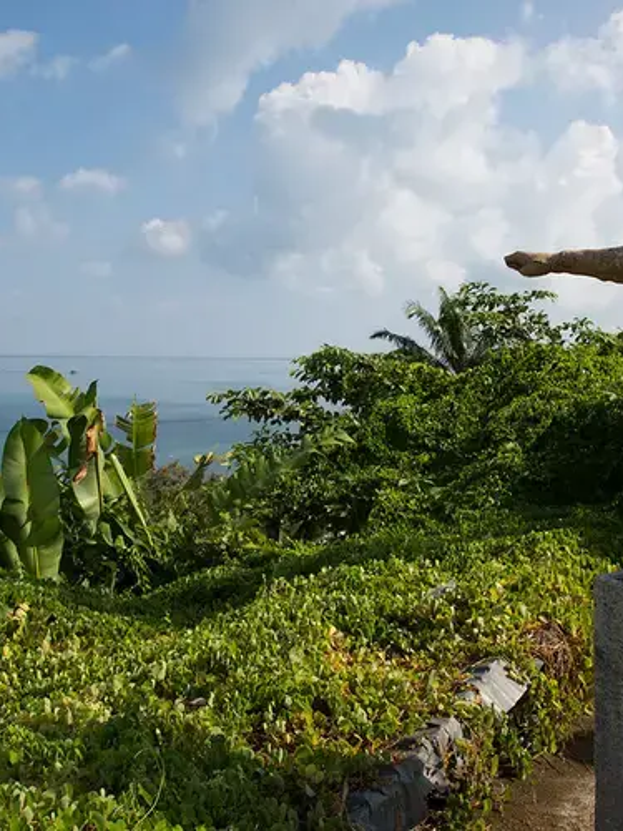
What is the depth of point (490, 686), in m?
3.174
